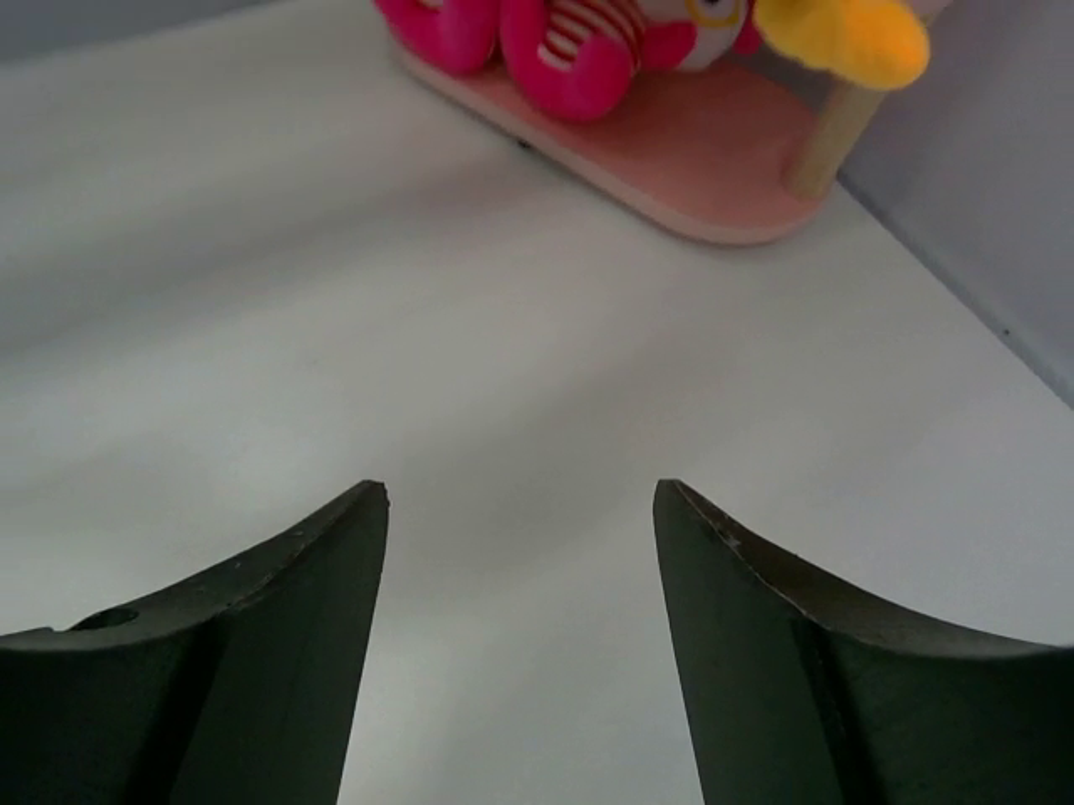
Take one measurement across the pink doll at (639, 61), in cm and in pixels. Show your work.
Actual span ≈ 15.2 cm
Endpoints: (505, 61), (714, 61)
Apparent span = 714 − 505 = 209 px
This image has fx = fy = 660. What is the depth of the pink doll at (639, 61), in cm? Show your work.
Distance = focal length × actual span ÷ apparent span = 660 × 15.2 ÷ 209 = 48.0 cm
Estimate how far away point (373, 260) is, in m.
0.445
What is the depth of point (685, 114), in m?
0.499
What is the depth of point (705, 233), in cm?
45.8
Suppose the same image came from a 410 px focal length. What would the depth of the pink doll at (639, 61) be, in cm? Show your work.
Distance = focal length × actual span ÷ apparent span = 410 × 15.2 ÷ 209 = 29.8 cm
